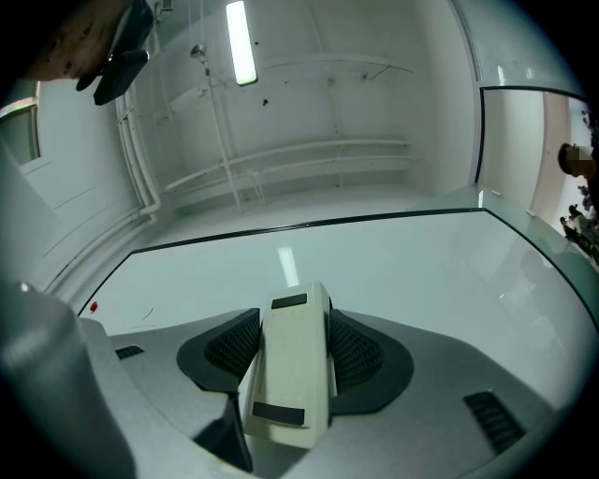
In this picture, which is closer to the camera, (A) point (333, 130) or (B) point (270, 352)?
(B) point (270, 352)

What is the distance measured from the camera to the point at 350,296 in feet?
0.457

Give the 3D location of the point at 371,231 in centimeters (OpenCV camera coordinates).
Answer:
(13.0, -1.3, 23.2)

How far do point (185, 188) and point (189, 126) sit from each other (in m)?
0.987

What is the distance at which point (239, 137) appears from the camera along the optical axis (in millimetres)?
1661

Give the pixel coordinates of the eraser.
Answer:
[290,374]

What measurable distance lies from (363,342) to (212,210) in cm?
242.0

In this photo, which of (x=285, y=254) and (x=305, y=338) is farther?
(x=285, y=254)

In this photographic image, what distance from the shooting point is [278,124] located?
159.0cm

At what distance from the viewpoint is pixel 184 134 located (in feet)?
5.063

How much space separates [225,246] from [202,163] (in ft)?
7.841

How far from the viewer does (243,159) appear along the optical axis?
165.9 centimetres

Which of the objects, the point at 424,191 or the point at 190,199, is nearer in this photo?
the point at 424,191

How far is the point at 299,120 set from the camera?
155.2 cm

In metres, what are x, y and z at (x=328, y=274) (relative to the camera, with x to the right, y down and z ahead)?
(0.040, 0.044, 0.170)

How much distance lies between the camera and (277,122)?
1569 mm

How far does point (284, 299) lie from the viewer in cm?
10.2

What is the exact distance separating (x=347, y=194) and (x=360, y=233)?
1644 mm
